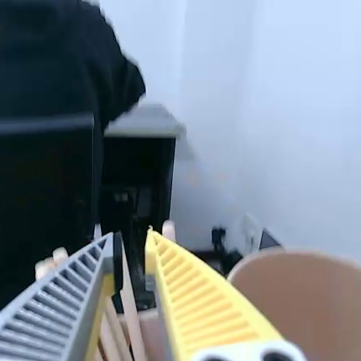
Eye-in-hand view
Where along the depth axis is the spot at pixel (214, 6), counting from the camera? 113.5 cm
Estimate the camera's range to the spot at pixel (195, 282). 10.3 cm
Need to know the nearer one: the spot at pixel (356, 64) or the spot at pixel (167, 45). the spot at pixel (356, 64)
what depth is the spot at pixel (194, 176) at 130.3 cm
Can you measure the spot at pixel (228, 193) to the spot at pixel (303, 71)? 51.0 cm
